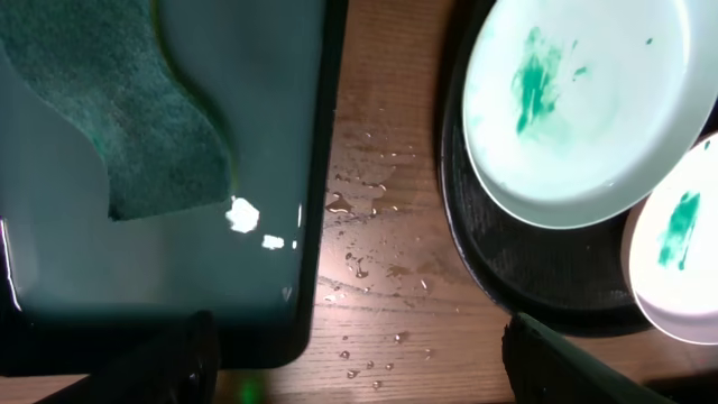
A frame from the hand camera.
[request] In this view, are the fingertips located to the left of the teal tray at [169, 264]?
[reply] No
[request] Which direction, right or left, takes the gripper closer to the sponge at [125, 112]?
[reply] Left
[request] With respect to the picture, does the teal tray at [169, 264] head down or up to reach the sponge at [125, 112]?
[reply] Up
